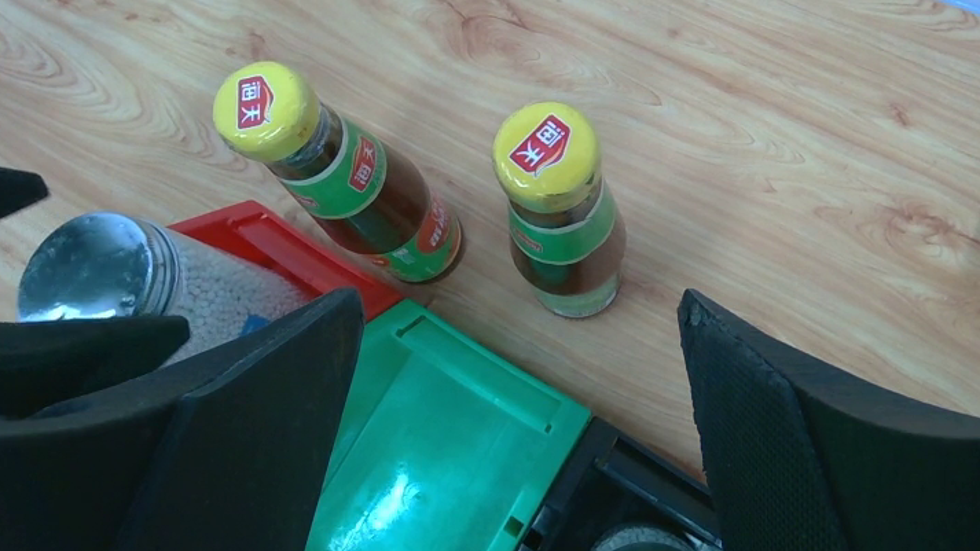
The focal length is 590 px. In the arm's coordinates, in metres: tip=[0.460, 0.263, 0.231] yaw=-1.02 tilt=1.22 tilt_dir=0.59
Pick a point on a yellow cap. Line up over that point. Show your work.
Yellow cap: at (265, 111)
Spot straight below the gripper: (564, 382)
Error right in the image ≈ -0.084 m
Error up in the image ≈ 0.067 m
Image right, in the arm's axes = (cos(yaw), sin(yaw)) = (cos(-1.02), sin(-1.02)) = (0.523, -0.852)
Image up, in the arm's axes = (-sin(yaw), cos(yaw)) = (0.852, 0.523)
Move = error right × image right + error up × image up = -0.084 × (0.523, -0.852) + 0.067 × (0.852, 0.523) = (0.013, 0.107) m
New position = tip + move = (0.460, 0.263) + (0.013, 0.107) = (0.473, 0.370) m
Length of the move = √(0.013² + 0.107²) = 0.108 m
Lined up already (within 0.02 m)? 0.108 ≥ 0.02, so no
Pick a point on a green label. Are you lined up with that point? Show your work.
Green label: at (565, 245)
Spot straight below the gripper: (564, 382)
Error right in the image ≈ 0.009 m
Error up in the image ≈ 0.034 m
Image right, in the arm's axes = (cos(yaw), sin(yaw)) = (cos(-1.02), sin(-1.02)) = (0.523, -0.852)
Image up, in the arm's axes = (-sin(yaw), cos(yaw)) = (0.852, 0.523)
Move = error right × image right + error up × image up = 0.009 × (0.523, -0.852) + 0.034 × (0.852, 0.523) = (0.034, 0.010) m
New position = tip + move = (0.460, 0.263) + (0.034, 0.010) = (0.494, 0.273) m
Length of the move = √(0.034² + 0.010²) = 0.035 m
Lined up (within 0.02 m)? 0.035 ≥ 0.02, so no
